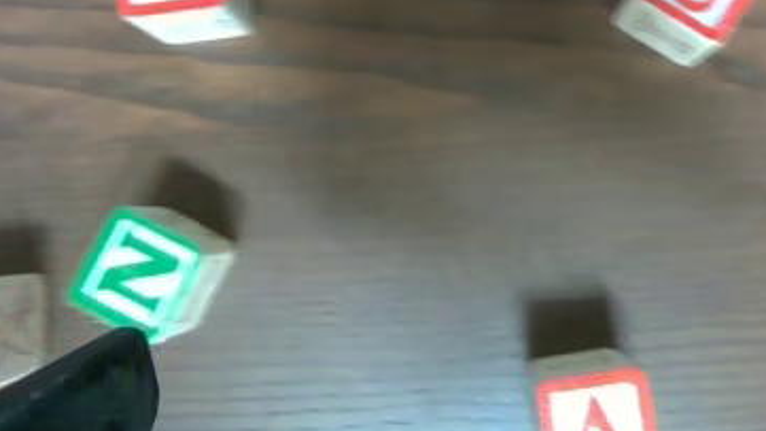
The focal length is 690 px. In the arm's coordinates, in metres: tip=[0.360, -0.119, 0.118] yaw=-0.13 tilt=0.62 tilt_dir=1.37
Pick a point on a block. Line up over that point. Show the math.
Block: pixel (595, 423)
Where the gripper would land: (450, 298)
Offset right in the picture ≈ 0.039 m
Offset up in the picture ≈ -0.030 m
Picture right, in the arm's axes = (cos(yaw), sin(yaw)) = (cos(-0.13), sin(-0.13)) = (0.992, -0.130)
Picture up, in the arm's axes = (-sin(yaw), cos(yaw)) = (0.130, 0.992)
Move = offset right × picture right + offset up × picture up = 0.039 × (0.992, -0.130) + (-0.030) × (0.130, 0.992) = (0.035, -0.035) m
Target = tip + move = (0.360, -0.119) + (0.035, -0.035) = (0.395, -0.154) m
Length of the move = √(0.035² + (-0.035)²) = 0.049 m
Lined up already (within 0.02 m)? 0.049 ≥ 0.02, so no
